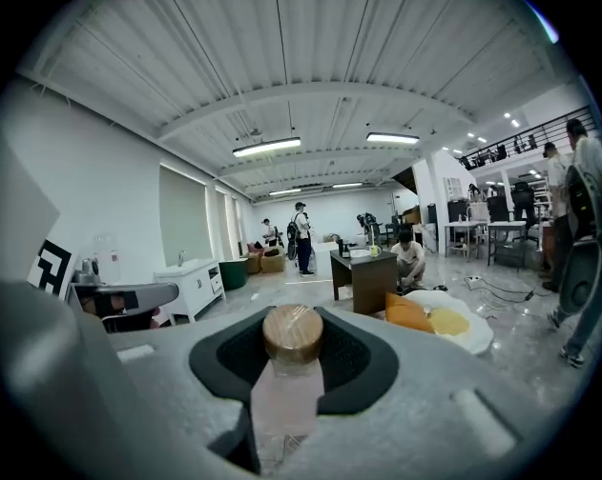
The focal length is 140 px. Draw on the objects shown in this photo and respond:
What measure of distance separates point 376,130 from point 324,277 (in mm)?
3273

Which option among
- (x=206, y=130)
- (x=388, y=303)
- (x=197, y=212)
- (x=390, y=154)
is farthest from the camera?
(x=390, y=154)

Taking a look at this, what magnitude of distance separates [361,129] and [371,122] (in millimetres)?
260

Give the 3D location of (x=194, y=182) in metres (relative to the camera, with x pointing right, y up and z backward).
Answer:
(-2.390, 1.293, -2.631)

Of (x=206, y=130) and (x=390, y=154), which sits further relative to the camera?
(x=390, y=154)

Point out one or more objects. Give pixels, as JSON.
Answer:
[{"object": "cork lid", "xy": [293, 331]}, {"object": "small clear jar", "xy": [289, 390]}]

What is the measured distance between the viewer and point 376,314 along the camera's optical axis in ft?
4.893

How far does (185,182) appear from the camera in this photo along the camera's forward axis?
7.684 ft

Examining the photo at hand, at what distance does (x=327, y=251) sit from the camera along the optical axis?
3037mm

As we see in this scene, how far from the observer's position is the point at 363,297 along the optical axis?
1229mm

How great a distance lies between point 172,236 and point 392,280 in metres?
3.206

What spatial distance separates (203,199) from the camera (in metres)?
2.989

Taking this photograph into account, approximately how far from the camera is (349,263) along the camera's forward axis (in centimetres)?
125.0

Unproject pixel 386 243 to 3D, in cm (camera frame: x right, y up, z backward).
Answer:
(303.1, -12.8, -469.1)

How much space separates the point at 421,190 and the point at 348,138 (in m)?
2.958

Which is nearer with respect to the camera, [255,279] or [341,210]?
[255,279]

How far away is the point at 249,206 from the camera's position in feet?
16.413

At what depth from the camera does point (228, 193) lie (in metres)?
4.070
